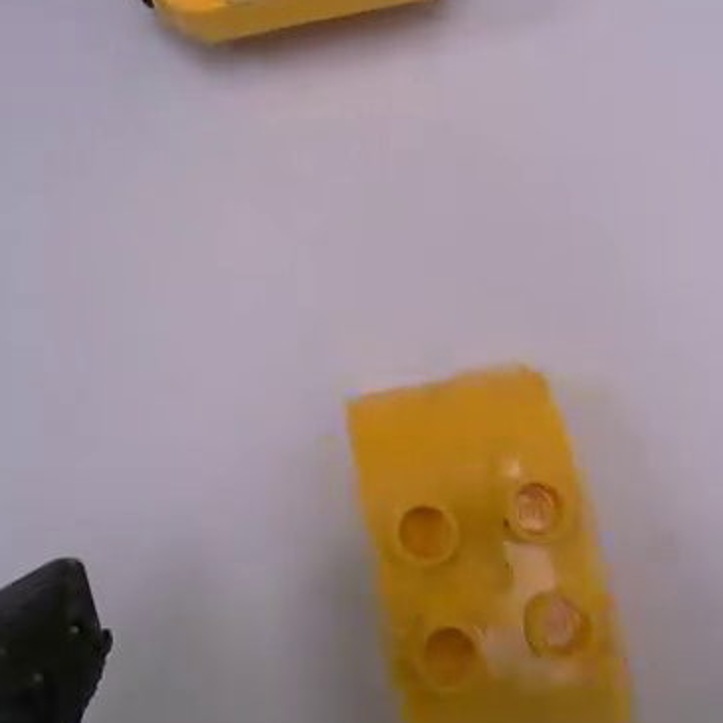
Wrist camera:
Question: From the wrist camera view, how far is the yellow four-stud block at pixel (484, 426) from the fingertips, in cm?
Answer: The gap is 2.6 cm.

